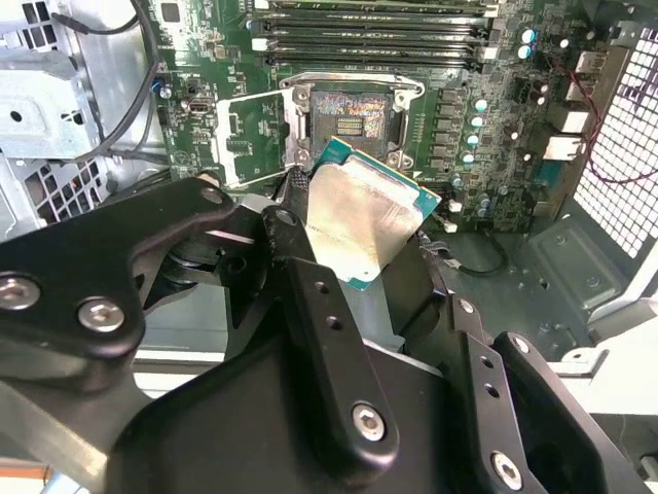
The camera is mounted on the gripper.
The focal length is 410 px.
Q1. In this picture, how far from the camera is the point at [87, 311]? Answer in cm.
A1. 6.2 centimeters.

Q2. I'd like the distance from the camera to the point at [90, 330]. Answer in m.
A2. Close to 0.060 meters.

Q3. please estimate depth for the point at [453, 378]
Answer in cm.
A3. Looks like 8.8 centimeters.

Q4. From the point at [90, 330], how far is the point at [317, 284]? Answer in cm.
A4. 4.3 centimeters or so.

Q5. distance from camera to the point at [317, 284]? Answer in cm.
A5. 8.7 centimeters from the camera.

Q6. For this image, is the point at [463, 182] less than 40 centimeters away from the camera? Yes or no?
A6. yes

